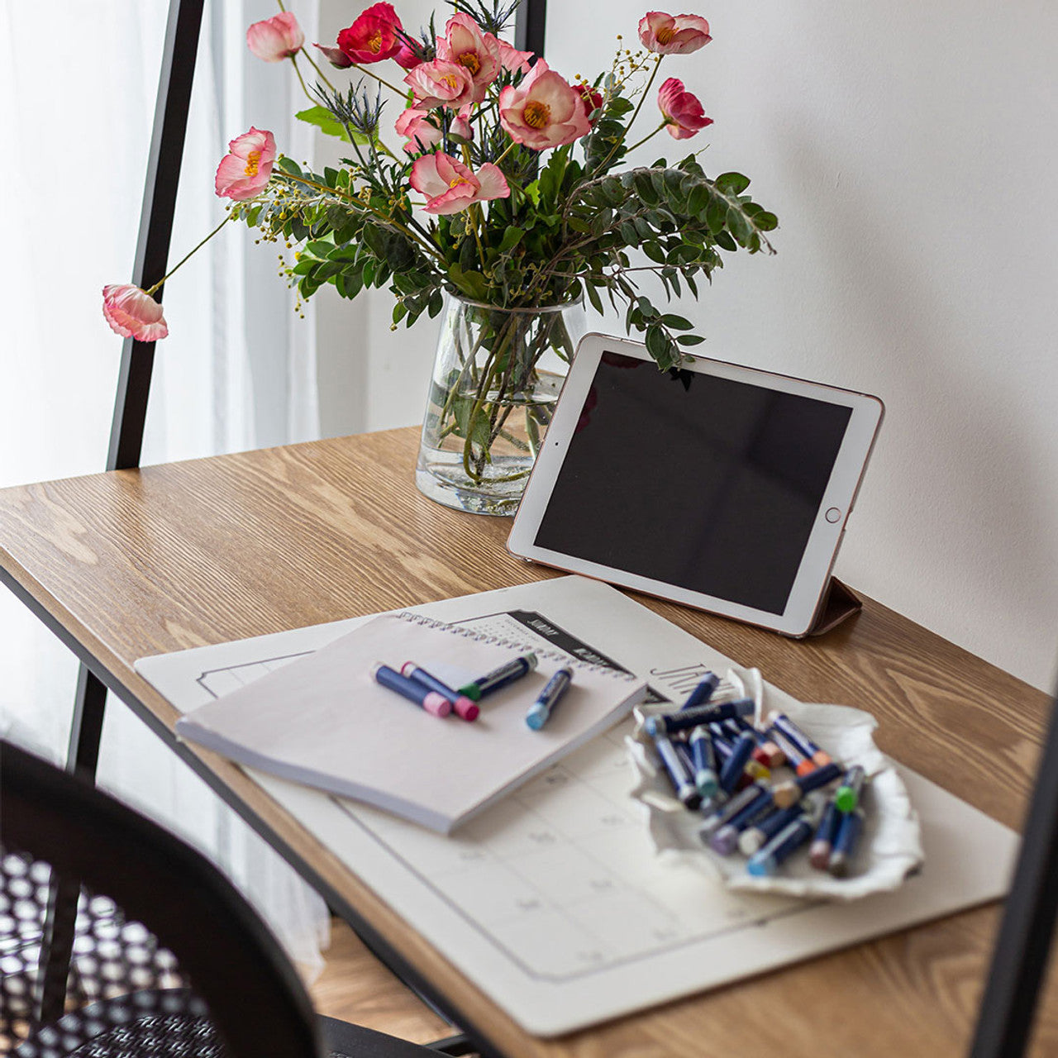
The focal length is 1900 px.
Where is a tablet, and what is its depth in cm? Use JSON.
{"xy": [698, 483], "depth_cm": 140.5}
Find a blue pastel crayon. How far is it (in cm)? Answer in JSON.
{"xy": [698, 717], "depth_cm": 113.5}
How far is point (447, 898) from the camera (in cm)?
101.8
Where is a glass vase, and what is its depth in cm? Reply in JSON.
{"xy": [493, 401], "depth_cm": 150.2}
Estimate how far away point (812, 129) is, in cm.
152.6
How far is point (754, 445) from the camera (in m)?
1.399
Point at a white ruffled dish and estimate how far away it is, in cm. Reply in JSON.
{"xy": [794, 874], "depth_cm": 103.0}
